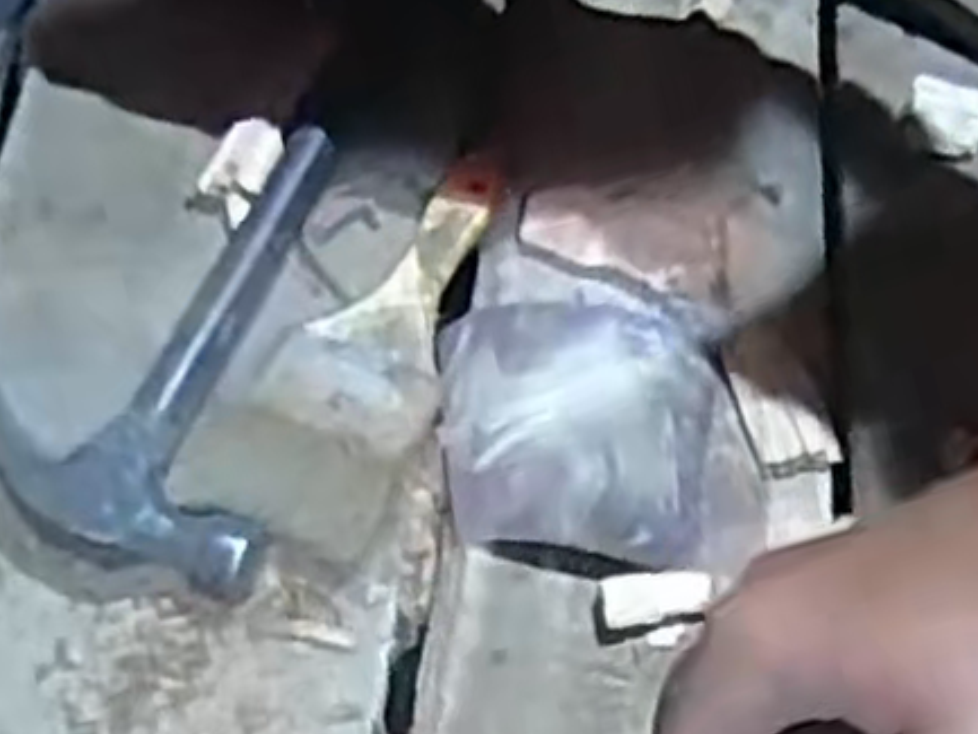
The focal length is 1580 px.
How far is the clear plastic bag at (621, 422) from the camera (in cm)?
58.0
